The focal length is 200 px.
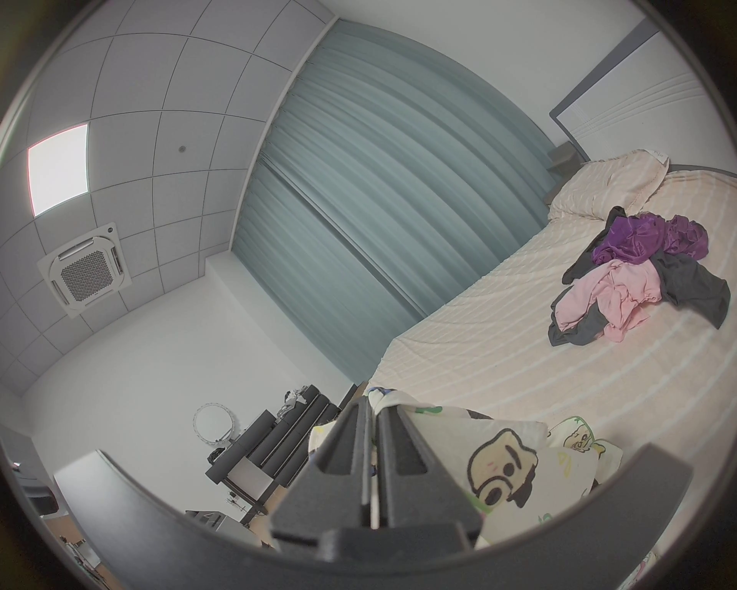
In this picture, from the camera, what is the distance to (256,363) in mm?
2456

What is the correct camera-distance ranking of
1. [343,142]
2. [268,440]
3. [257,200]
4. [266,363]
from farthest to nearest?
1. [266,363]
2. [257,200]
3. [268,440]
4. [343,142]

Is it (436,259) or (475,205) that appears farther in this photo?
(436,259)

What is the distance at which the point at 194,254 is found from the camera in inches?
86.85

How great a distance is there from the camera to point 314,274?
2202mm

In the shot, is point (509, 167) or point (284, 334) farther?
point (284, 334)

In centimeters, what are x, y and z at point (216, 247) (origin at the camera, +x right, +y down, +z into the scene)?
(-227.8, -71.6, 250.1)

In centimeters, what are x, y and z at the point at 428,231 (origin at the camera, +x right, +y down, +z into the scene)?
(48.7, -51.0, 150.2)

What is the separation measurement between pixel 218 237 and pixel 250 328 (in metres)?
1.40

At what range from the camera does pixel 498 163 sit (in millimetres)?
1076

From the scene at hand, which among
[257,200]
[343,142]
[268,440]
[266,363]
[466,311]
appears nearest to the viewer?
[466,311]

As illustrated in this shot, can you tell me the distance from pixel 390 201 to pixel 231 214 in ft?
7.31

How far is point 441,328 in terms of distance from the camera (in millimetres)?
1122

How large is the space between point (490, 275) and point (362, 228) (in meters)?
1.12

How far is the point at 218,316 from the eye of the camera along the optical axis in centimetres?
248.1

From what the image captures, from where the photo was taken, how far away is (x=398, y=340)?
5.192 feet

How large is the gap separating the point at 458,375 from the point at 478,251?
109.7 cm

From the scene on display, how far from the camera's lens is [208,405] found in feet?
5.85

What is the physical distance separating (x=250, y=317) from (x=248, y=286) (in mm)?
516

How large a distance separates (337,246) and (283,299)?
4.218 feet

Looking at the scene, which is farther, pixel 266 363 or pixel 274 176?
pixel 266 363

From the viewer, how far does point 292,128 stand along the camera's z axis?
156.3 cm

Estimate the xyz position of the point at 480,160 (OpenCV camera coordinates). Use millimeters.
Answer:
(797, -956, 1120)
